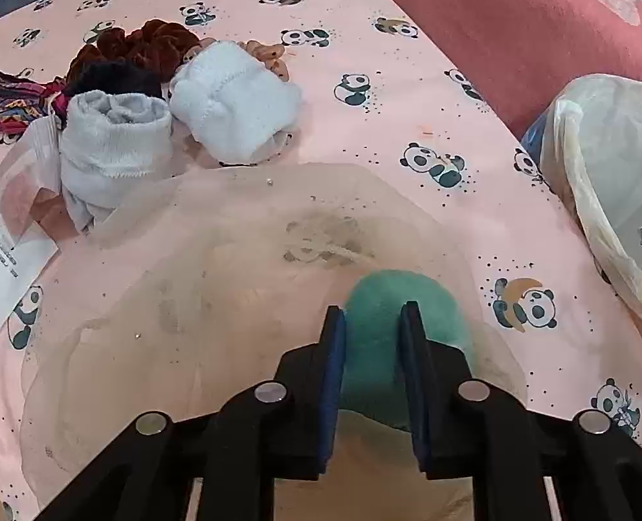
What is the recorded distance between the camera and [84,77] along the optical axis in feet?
0.48

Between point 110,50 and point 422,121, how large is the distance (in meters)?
0.21

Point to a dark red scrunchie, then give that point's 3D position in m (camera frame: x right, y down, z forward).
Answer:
(144, 42), at (-0.114, -0.128, 0.202)

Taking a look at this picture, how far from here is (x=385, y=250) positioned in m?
0.18

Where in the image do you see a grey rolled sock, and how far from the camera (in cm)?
(117,148), 14.3 cm

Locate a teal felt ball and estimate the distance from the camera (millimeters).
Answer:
(375, 333), 122 millimeters

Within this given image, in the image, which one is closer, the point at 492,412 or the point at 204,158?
the point at 492,412

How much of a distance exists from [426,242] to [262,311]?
0.274ft

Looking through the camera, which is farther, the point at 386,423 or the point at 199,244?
the point at 199,244

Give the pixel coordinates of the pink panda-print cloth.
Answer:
(371, 51)

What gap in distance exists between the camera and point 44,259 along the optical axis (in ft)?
0.55

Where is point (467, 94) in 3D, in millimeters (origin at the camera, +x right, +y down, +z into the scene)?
(98, -111, 239)

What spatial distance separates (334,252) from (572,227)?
138 millimetres

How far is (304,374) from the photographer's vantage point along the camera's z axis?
0.09m

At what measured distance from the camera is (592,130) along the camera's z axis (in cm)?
28.9

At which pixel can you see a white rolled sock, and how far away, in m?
[233, 103], 0.158 m

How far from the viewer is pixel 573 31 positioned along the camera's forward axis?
0.976 feet

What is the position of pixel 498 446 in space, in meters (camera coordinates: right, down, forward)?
(0.031, 0.035, 0.062)

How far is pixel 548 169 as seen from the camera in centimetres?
22.8

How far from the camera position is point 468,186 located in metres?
0.20

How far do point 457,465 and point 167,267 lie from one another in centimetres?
14.8

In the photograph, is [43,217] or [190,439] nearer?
[190,439]
